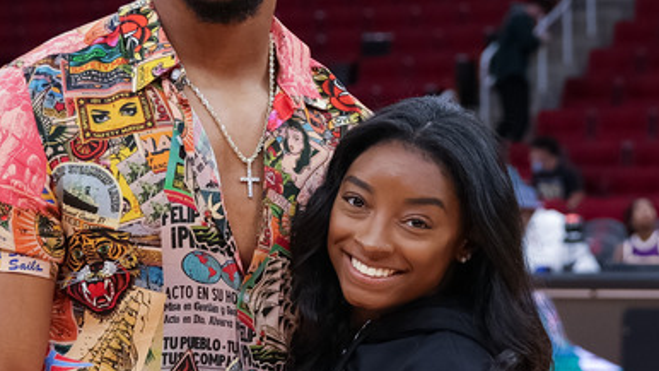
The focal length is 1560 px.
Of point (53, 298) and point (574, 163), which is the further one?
point (574, 163)

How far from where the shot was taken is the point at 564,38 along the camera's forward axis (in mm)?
12794

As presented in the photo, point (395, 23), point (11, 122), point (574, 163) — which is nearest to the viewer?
point (11, 122)

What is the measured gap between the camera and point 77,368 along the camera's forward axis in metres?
1.64

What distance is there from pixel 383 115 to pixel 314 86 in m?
0.13

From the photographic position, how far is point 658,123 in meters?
11.1

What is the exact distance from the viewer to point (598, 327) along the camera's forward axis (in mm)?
7348

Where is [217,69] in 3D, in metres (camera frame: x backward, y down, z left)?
(-1.80, -0.13, 0.13)

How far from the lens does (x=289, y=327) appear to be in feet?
6.01

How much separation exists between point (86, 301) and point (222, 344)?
160mm

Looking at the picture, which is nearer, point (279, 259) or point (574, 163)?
point (279, 259)

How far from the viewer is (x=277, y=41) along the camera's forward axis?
1901mm

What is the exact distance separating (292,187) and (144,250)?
8.9 inches

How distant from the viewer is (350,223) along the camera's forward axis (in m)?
1.78

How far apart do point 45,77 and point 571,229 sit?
21.3ft

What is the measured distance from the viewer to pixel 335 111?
193cm

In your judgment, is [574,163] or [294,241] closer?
[294,241]

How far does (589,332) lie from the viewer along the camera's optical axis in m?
7.36

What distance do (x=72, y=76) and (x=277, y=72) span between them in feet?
0.98

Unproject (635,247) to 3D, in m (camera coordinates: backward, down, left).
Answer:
(-8.32, 0.33, -1.62)

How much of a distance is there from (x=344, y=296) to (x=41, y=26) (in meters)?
12.9

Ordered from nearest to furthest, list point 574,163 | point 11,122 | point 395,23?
point 11,122 < point 574,163 < point 395,23

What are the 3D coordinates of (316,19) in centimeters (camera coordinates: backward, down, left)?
(-1328, -141, 11)
